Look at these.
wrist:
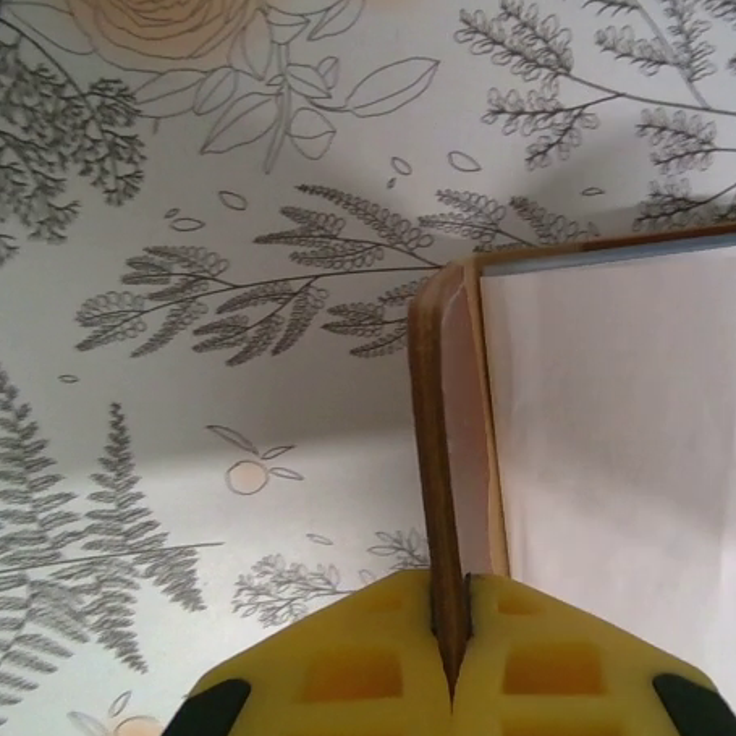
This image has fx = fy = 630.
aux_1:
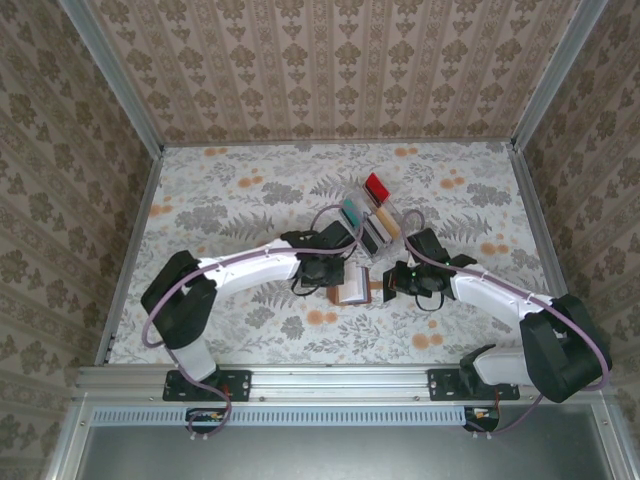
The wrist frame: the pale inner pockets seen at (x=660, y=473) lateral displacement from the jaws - Right 43mm
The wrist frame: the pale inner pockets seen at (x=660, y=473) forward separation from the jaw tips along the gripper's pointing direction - 37mm
